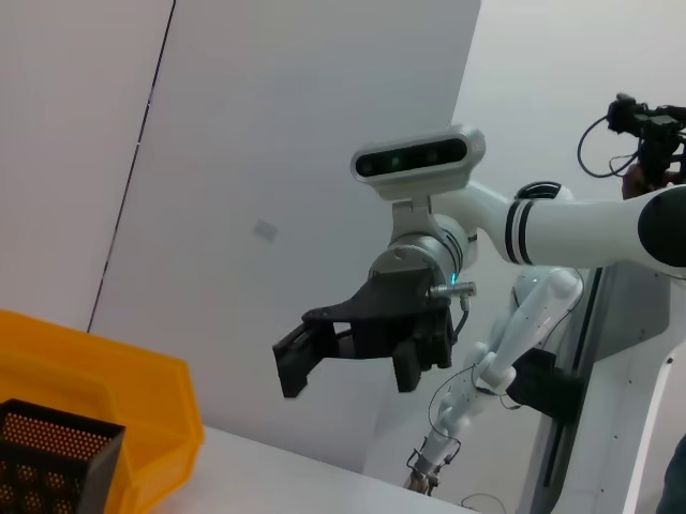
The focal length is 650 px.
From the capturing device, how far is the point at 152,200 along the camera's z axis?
0.874m

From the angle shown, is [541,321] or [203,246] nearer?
[203,246]

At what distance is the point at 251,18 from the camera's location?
2.865 ft

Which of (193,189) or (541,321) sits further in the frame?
(541,321)

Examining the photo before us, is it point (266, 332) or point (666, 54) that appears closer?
point (266, 332)

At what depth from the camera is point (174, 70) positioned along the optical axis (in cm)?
87.8

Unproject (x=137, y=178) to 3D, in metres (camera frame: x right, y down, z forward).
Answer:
(-0.265, -0.109, 0.876)

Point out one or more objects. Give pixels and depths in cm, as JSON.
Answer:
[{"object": "trash can", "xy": [107, 396], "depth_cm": 44.1}]

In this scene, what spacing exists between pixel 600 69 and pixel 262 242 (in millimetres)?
1779

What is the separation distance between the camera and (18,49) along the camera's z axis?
0.614 m

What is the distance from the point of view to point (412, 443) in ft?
7.484

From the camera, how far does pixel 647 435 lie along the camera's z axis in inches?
73.41

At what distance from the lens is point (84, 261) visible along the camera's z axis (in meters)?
0.826

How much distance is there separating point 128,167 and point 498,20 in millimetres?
1737

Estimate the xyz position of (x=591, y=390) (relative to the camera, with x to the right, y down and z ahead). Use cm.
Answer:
(74.0, 37.9, 191.0)

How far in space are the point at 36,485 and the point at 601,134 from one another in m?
2.224

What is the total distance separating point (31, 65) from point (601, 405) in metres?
1.751

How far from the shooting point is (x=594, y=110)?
2214mm
